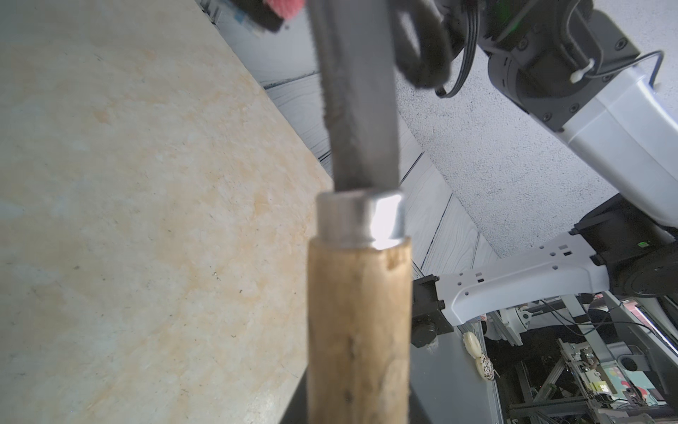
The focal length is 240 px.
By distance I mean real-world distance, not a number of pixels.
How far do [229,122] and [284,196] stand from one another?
15.7cm

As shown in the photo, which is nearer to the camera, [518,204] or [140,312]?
[140,312]

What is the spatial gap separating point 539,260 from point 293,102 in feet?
1.975

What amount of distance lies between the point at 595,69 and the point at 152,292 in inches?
16.98

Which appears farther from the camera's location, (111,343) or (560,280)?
(560,280)

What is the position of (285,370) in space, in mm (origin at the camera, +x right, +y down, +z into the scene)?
(-79, 177, 306)

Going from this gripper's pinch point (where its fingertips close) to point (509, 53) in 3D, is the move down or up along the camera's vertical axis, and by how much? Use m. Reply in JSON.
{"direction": "up", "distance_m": 0.186}

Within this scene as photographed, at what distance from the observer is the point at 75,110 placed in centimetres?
25.9

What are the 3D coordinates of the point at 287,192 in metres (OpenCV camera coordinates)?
(-0.115, -0.059, 0.463)

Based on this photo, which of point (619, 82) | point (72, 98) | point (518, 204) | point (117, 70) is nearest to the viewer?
point (619, 82)

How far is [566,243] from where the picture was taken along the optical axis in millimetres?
302

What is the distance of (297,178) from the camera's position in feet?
1.666

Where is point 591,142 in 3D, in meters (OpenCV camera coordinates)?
(0.213, -0.067, 0.206)

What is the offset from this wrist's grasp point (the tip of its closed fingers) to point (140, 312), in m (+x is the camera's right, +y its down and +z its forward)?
(-0.198, 0.028, 0.130)

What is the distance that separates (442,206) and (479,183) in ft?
0.325

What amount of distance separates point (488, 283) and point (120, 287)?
1.424ft

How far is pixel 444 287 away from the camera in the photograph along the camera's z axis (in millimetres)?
384

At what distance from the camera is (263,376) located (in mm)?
283

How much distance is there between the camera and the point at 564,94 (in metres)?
0.197

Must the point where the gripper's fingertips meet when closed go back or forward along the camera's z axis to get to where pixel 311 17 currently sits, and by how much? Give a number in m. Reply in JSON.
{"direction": "back", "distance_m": 0.049}

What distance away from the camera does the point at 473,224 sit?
2.075 feet

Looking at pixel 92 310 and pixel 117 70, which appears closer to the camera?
pixel 92 310

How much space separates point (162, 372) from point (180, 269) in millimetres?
95

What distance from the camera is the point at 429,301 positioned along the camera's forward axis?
0.387 metres

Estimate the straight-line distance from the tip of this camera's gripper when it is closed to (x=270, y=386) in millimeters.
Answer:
247

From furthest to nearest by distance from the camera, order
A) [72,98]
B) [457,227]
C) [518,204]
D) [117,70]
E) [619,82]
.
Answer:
[457,227] > [518,204] > [117,70] > [72,98] > [619,82]

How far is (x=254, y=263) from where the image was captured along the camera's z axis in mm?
339
